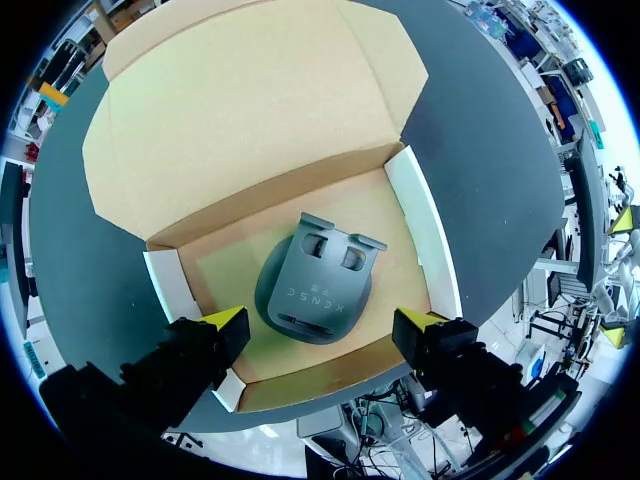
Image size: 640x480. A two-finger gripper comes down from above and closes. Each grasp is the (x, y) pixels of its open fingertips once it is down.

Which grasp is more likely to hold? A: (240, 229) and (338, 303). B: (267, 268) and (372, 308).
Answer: B

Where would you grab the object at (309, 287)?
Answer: [[264, 269], [375, 307]]

